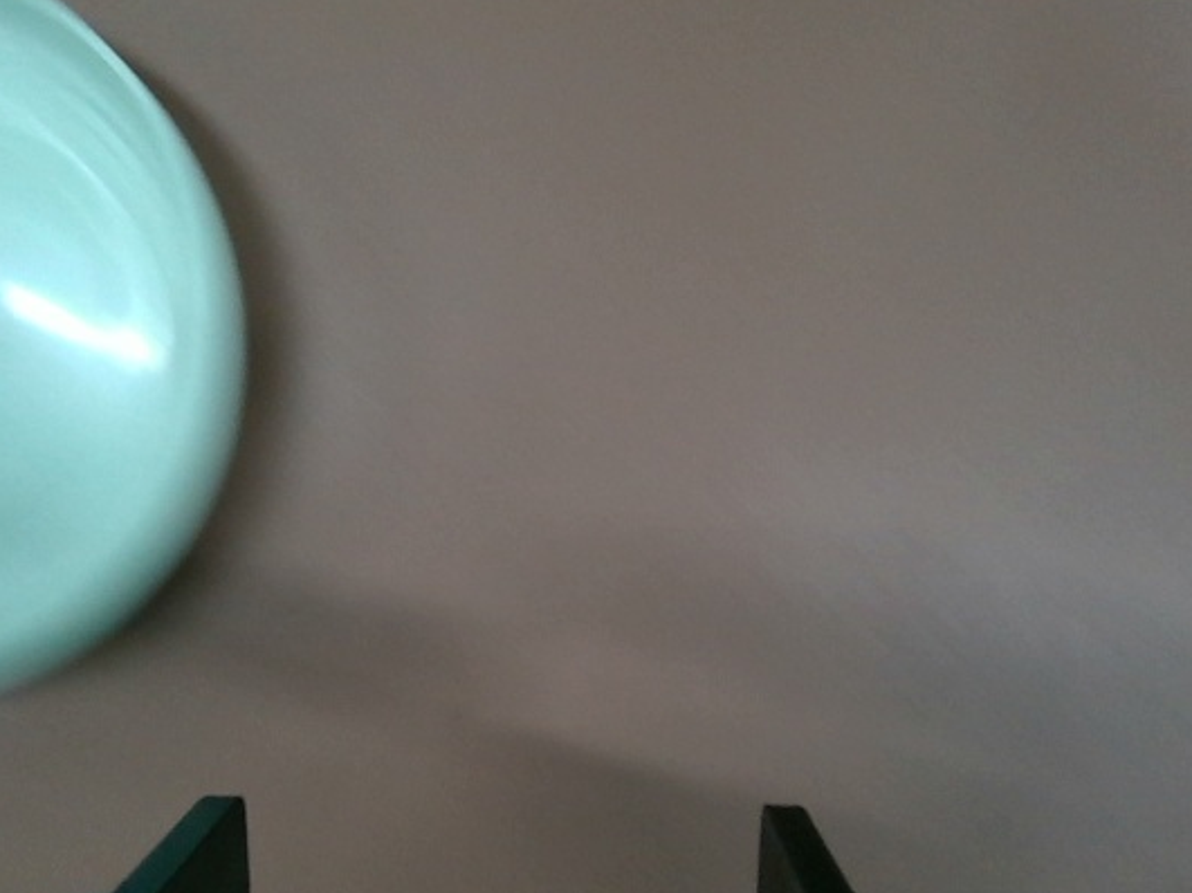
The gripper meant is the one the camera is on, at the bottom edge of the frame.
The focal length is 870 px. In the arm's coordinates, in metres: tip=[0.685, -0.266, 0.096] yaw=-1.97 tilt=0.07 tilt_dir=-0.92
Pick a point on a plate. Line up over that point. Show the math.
Plate: pixel (41, 312)
Spot straight below the gripper: (514, 726)
Error right in the picture ~ -0.131 m
Error up in the picture ~ 0.123 m
Picture right, in the arm's axes = (cos(yaw), sin(yaw)) = (cos(-1.97), sin(-1.97)) = (-0.389, -0.921)
Picture up, in the arm's axes = (-sin(yaw), cos(yaw)) = (0.921, -0.389)
Move = error right * picture right + error up * picture up = -0.131 * (-0.389, -0.921) + 0.123 * (0.921, -0.389) = (0.164, 0.073) m
New position = tip + move = (0.685, -0.266) + (0.164, 0.073) = (0.849, -0.193) m
Distance to move = sqrt(0.164**2 + 0.073**2) = 0.180 m
Lined up before moving (within 0.02 m)? 0.180 >= 0.02, so no
